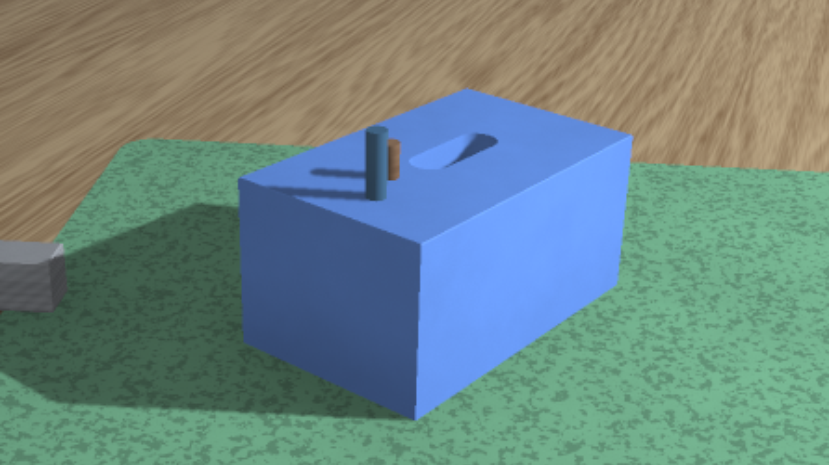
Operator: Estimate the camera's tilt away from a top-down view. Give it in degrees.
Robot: 65
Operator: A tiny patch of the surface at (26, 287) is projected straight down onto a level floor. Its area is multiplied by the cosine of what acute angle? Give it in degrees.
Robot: 90
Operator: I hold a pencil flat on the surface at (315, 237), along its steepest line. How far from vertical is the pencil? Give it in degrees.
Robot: 0
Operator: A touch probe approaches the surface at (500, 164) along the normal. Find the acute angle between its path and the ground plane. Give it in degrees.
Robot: 90
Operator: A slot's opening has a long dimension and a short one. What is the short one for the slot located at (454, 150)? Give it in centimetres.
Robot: 1.7
